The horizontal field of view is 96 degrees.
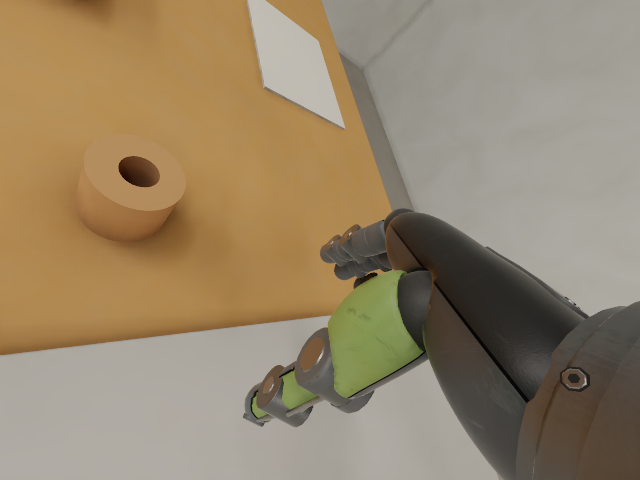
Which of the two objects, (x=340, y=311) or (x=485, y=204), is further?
(x=485, y=204)

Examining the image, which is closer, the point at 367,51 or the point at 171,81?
the point at 171,81

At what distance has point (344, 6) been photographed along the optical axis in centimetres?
258.2

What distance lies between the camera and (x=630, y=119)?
1660mm

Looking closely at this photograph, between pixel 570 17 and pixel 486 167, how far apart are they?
3.394 feet

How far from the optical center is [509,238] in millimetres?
2042

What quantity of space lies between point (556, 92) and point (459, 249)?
8.474ft

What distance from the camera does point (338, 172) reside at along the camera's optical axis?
1.762 ft

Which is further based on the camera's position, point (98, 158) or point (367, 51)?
point (367, 51)

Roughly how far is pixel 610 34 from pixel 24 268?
110.55 inches

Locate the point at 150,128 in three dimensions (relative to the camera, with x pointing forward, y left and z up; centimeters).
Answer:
(31.5, 18.4, 12.1)

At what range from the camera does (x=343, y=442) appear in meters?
0.30

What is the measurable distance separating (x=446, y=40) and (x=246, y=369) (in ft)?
10.37

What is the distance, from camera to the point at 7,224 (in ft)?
0.68

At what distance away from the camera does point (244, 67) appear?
1.559 ft

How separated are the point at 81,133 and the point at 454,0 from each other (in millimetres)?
3301

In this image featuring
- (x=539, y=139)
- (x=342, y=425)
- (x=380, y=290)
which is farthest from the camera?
(x=539, y=139)

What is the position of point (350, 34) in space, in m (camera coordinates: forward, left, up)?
(2.826, -0.297, 2.002)

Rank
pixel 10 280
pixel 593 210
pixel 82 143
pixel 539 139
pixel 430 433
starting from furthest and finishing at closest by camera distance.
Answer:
pixel 539 139 > pixel 593 210 > pixel 430 433 > pixel 82 143 > pixel 10 280

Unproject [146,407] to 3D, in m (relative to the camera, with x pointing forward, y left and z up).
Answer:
(0.205, 0.123, -0.119)

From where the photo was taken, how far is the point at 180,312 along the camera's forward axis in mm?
259

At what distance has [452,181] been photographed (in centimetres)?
237.7

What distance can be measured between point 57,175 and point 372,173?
1.703 ft
